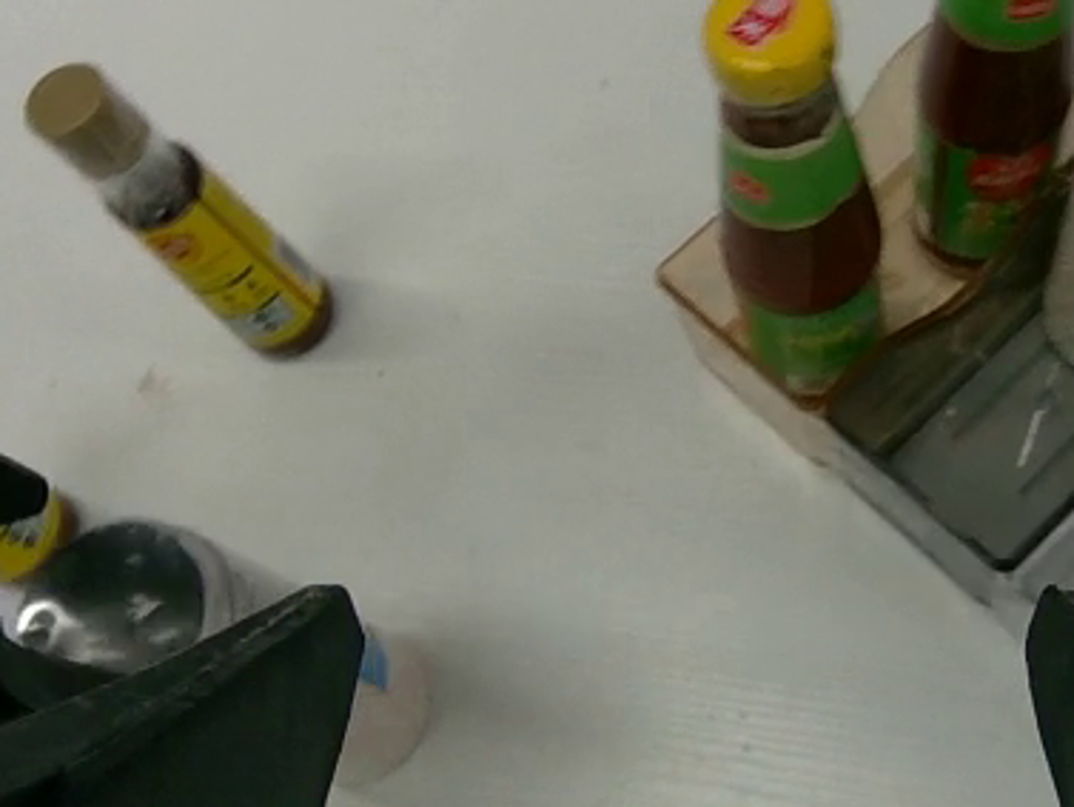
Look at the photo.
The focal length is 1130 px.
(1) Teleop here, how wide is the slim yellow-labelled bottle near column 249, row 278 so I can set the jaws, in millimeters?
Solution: 36 mm or so.
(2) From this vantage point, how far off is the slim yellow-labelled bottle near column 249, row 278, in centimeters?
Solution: The camera is 43.3 cm from the slim yellow-labelled bottle near column 249, row 278.
